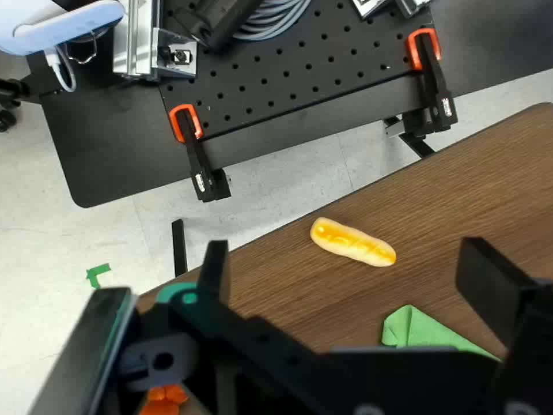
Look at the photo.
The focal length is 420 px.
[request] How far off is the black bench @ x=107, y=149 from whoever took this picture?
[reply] roughly 0.507 m
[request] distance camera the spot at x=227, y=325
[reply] roughly 0.102 m
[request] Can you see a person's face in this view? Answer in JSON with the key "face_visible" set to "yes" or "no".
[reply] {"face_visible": "no"}
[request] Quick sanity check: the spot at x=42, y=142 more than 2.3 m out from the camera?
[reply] no
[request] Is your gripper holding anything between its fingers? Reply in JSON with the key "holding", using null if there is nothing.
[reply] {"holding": null}
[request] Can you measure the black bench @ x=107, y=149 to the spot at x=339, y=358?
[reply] roughly 0.478 m
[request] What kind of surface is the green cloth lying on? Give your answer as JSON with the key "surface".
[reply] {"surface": "brown wood-grain tabletop"}
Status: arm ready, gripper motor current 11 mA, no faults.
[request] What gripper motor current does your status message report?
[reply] The reported gripper motor current is 11 mA.
